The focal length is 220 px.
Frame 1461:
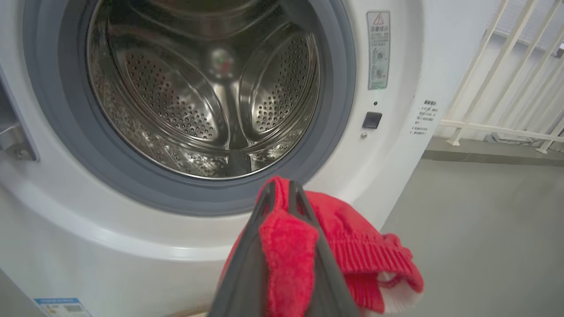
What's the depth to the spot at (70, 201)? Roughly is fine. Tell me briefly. Somewhere near 25 cm.
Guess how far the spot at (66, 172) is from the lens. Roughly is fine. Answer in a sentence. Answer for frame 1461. It's about 23 cm away.
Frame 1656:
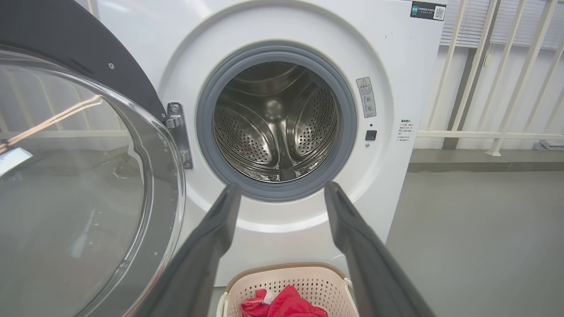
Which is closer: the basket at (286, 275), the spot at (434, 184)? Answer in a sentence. The basket at (286, 275) is closer.
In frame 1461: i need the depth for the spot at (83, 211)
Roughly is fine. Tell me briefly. 26 cm, roughly.
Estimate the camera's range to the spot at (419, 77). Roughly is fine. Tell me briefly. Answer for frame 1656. Roughly 40 cm.
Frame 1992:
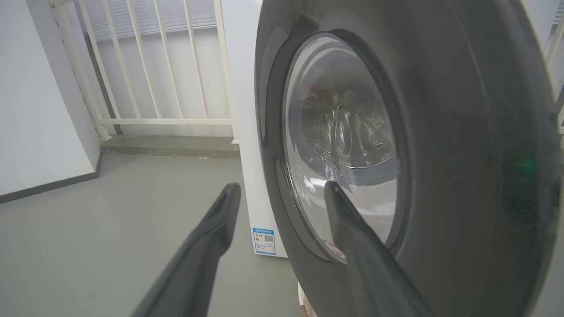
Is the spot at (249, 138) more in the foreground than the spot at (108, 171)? Yes
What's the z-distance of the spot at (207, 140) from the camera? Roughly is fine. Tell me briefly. Maybe 150 cm.
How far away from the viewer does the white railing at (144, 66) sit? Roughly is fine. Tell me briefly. 125 cm or so.
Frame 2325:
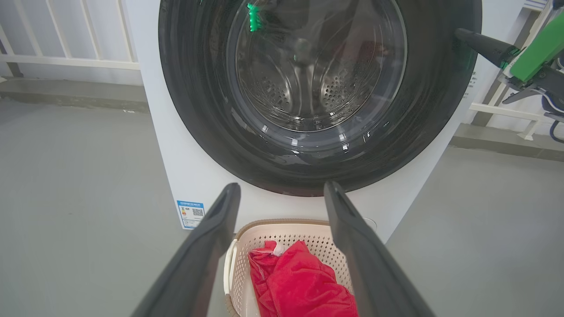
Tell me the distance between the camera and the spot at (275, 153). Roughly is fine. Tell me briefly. Looks like 43 cm.
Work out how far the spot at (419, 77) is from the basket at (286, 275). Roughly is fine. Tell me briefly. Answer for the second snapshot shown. 52 cm or so.
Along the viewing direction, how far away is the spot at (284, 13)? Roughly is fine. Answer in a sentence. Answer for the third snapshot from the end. I'd say 36 cm.
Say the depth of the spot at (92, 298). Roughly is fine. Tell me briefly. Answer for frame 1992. Approximately 59 cm.
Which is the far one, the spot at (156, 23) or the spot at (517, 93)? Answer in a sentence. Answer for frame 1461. That would be the spot at (517, 93).
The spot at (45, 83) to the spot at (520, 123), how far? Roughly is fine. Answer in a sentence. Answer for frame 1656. I'd say 211 cm.
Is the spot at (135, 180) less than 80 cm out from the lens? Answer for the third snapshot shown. No
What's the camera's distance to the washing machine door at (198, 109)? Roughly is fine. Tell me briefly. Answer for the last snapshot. Looks like 36 cm.
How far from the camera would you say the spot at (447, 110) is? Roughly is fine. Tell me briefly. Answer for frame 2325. About 33 cm.
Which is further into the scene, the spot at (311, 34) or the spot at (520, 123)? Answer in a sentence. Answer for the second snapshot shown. The spot at (520, 123) is more distant.
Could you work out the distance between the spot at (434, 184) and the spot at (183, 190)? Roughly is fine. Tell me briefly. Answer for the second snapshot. 132 cm
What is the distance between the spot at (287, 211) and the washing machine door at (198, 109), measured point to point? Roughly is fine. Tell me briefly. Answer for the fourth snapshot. ~32 cm
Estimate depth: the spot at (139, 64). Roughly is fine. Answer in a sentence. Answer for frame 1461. I'd say 44 cm.
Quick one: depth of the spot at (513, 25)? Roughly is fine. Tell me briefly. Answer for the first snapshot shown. Depth: 104 cm.
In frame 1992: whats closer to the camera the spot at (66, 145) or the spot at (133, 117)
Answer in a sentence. Pretty sure it's the spot at (66, 145).
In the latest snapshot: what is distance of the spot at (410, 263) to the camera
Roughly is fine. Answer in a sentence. I'd say 58 cm.
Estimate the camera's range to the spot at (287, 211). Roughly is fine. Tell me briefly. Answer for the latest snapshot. Roughly 53 cm from the viewpoint.
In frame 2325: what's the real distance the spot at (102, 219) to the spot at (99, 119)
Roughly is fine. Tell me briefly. Straight line: 75 cm.
